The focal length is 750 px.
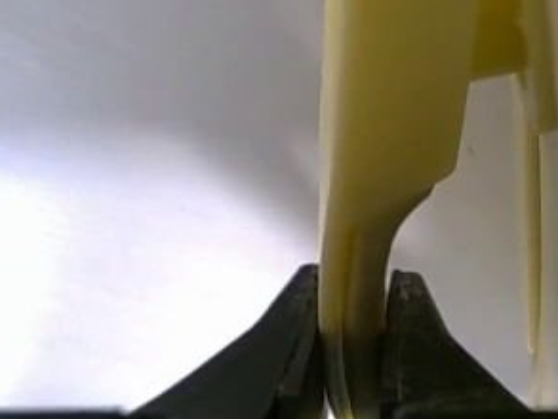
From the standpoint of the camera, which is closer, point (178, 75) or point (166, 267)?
point (178, 75)

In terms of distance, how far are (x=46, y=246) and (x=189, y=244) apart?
0.039 m

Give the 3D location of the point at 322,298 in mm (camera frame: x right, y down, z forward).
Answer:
(7, 14, 116)

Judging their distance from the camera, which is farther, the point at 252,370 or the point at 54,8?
the point at 54,8

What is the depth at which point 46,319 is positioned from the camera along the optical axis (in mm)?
251

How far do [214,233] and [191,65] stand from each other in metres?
0.063

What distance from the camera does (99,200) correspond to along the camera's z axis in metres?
0.206

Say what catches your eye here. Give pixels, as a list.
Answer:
- thin yellow handle strap (389, 10)

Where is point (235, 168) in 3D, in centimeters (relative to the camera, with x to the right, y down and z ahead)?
(-1.1, -1.1, 19.6)

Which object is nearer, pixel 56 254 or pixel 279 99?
pixel 279 99

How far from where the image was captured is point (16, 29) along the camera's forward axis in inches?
6.36

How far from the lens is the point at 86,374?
0.281m

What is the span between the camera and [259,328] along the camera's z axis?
104 mm

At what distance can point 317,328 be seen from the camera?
0.110 m

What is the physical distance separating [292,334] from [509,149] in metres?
0.087

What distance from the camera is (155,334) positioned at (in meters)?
0.261

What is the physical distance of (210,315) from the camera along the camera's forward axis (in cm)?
25.2

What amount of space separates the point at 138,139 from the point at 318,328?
0.307 feet
